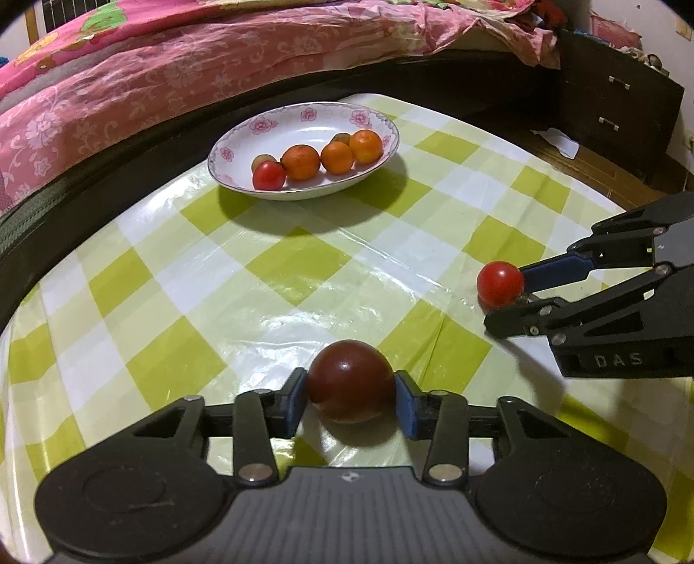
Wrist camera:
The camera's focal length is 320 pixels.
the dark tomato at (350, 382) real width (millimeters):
38
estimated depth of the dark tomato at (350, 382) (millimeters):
126
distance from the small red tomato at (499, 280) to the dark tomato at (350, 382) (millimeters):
111
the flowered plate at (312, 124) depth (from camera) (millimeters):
328
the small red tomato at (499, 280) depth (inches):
7
